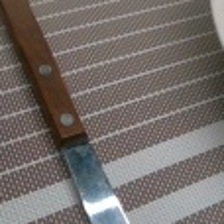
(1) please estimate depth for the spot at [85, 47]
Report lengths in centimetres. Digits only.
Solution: 22.3
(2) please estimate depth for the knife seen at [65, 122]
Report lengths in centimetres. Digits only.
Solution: 18.7
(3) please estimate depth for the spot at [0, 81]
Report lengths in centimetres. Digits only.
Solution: 20.4
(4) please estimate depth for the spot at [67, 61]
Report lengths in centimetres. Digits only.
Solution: 21.7
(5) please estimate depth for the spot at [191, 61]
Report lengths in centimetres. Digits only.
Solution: 23.0
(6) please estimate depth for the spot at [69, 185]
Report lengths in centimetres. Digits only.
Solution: 18.4
